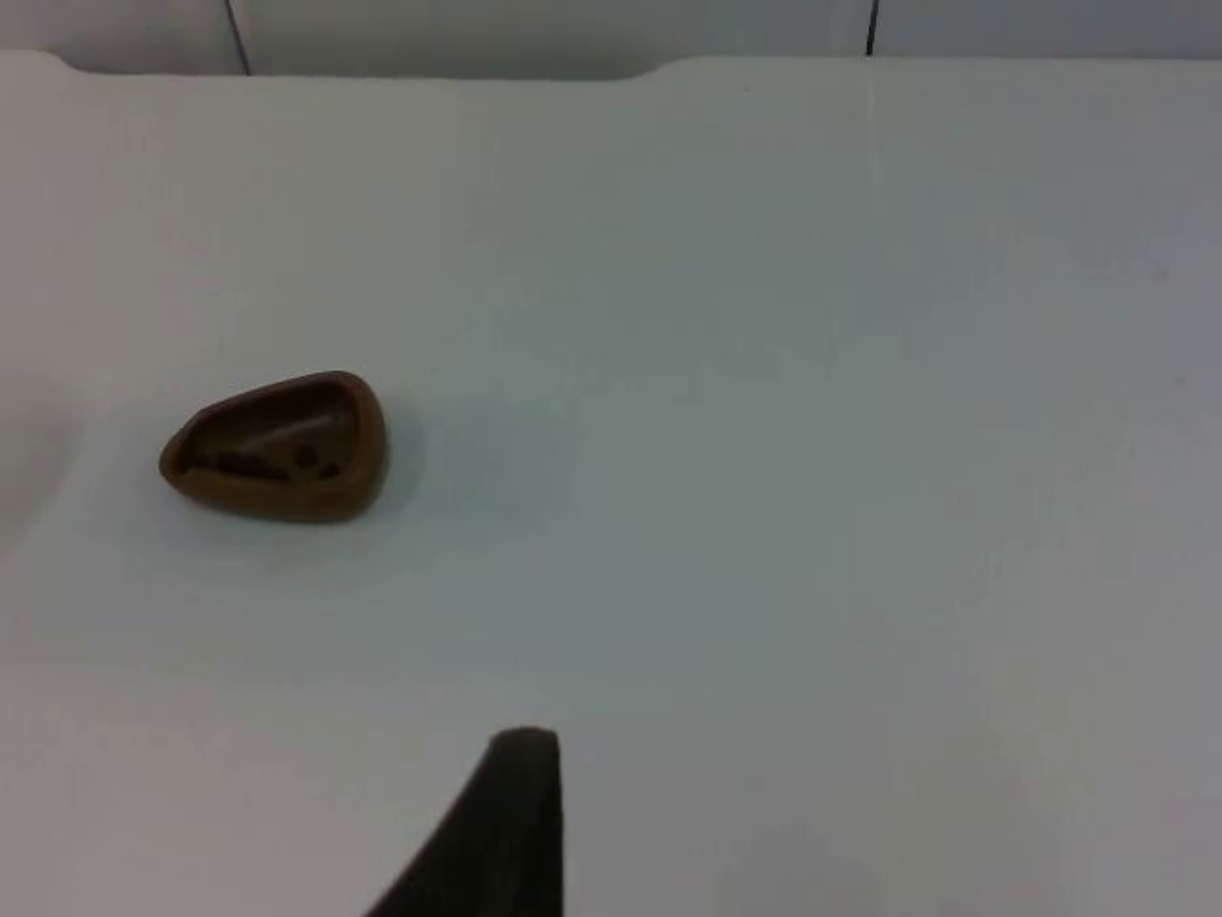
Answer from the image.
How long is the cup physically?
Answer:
9.6 centimeters
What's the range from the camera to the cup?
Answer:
50.8 centimeters
